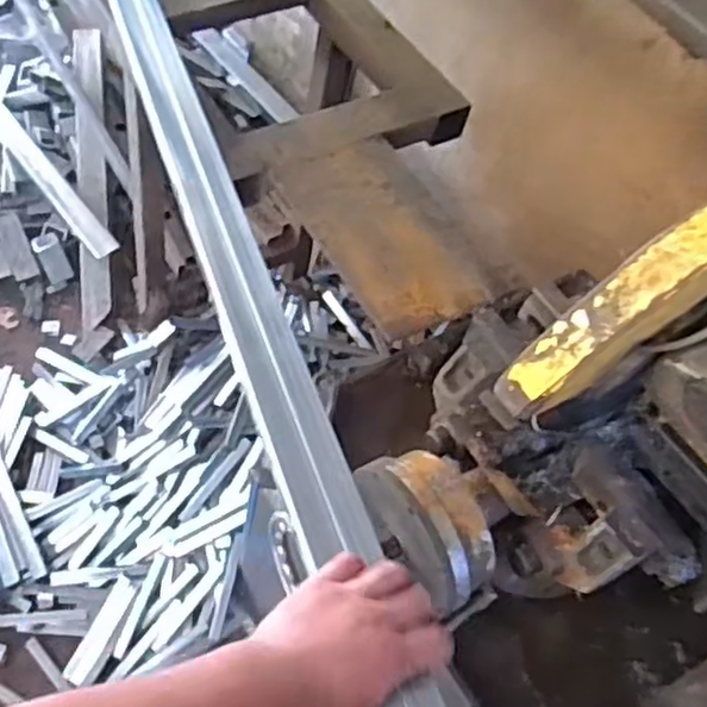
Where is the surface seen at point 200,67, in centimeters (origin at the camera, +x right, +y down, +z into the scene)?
(-42.7, -79.4, 218.3)

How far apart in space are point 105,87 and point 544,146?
990mm

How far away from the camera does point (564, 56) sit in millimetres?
1642

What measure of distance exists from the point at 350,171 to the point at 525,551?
19.90 inches

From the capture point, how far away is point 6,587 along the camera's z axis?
1308mm

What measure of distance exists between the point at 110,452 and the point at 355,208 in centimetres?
82.8

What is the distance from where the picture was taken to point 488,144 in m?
1.80

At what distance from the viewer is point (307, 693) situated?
0.49 meters

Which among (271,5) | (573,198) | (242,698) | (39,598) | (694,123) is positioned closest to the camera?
(242,698)

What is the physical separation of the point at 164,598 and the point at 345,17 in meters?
1.02

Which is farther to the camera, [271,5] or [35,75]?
[35,75]

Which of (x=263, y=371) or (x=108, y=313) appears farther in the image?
(x=108, y=313)

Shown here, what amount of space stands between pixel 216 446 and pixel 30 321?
58.1 cm

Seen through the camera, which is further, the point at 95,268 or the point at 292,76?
the point at 292,76

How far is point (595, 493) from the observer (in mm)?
787

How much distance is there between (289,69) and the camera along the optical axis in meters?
2.21

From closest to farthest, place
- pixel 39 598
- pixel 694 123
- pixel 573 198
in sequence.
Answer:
pixel 39 598
pixel 694 123
pixel 573 198

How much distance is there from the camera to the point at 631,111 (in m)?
1.63

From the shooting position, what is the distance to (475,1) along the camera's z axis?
1.73 m

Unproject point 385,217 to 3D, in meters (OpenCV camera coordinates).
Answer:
(0.036, -0.167, 0.989)

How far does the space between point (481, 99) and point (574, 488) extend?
1220mm

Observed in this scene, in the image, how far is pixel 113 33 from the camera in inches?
45.11

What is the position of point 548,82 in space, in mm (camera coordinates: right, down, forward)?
(387, -547, 1685)
